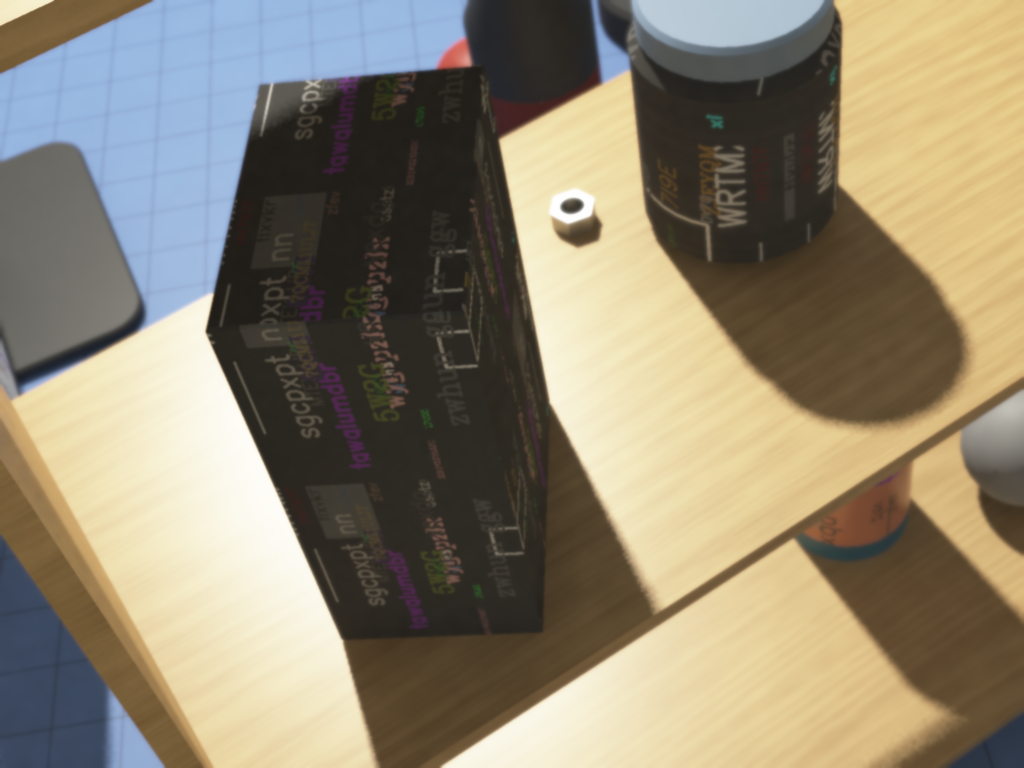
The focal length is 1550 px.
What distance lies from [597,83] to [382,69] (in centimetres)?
30.6

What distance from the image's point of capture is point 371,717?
1.608 feet

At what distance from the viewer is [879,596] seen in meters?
0.822

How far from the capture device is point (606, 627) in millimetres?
499

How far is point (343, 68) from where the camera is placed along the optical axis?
1.186 m

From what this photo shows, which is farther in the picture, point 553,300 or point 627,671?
point 627,671

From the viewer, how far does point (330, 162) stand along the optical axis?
425mm

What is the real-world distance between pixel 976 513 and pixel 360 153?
1.742 feet

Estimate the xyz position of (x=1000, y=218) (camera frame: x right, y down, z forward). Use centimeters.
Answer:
(18.5, -6.3, 58.7)

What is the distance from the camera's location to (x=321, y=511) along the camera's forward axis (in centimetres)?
45.2

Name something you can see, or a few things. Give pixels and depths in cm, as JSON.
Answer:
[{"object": "box", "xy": [390, 351], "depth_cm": 39.5}]

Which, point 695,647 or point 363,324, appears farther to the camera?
point 695,647

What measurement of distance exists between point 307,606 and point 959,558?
43.7 centimetres

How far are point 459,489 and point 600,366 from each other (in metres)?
0.142

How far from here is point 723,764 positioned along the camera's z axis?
77.4cm

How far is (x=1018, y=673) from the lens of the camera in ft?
2.568

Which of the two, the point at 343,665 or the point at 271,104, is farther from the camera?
the point at 343,665

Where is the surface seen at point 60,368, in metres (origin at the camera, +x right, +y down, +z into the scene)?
(-0.299, -0.010, 1.025)
